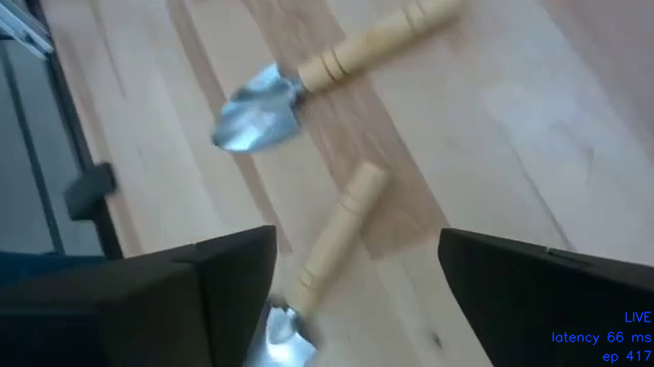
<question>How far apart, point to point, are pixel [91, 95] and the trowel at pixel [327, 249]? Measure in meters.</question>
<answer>0.234 metres</answer>
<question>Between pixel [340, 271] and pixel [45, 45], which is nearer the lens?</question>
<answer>Pixel [340, 271]</answer>
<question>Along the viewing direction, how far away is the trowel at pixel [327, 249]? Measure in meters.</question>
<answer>0.186 metres</answer>
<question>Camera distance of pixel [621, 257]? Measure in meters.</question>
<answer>0.136 metres</answer>
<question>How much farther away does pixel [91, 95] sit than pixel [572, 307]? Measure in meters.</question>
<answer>0.206 metres</answer>
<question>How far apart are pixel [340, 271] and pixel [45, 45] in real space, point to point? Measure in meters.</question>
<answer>0.321 metres</answer>
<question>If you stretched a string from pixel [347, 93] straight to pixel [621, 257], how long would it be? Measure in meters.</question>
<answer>0.145 metres</answer>
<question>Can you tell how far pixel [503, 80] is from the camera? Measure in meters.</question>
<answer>0.154 metres</answer>
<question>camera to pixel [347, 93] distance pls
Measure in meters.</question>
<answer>0.184 metres</answer>
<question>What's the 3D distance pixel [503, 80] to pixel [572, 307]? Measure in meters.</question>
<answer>0.123 metres</answer>
